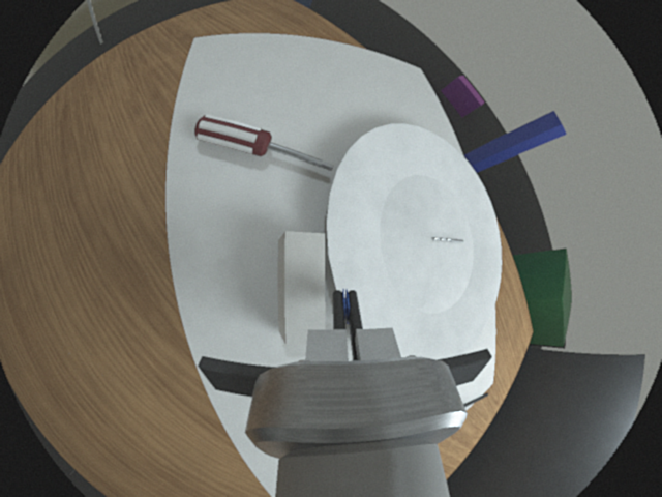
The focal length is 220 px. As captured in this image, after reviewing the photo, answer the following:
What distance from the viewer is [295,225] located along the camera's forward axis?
16.3 cm

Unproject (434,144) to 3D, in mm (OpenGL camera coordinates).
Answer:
(122, 122, -215)

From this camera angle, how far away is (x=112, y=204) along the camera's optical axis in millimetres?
108

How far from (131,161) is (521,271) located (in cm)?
157.8

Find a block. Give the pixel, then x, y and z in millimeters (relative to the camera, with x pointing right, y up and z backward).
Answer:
(300, 285), at (-18, -22, -125)

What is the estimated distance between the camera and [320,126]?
18.2 cm

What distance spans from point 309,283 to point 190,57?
10.85 inches

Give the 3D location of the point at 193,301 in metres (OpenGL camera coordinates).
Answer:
(-0.097, -0.038, -0.129)

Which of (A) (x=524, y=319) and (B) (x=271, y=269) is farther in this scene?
(A) (x=524, y=319)

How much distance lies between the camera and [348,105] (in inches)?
7.79

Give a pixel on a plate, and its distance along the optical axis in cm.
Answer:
[397, 247], 19.0 cm

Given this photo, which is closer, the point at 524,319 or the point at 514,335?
the point at 514,335

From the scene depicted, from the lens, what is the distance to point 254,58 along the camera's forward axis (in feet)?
0.544

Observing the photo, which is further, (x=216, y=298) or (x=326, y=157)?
(x=326, y=157)

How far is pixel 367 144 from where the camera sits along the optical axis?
0.175 meters

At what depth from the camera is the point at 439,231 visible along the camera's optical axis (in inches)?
8.41

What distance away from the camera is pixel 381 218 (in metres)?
0.187

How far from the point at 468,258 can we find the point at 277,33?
384 millimetres

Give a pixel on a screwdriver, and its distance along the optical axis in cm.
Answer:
[246, 139], 13.5 cm

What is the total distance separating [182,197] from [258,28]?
0.261 metres
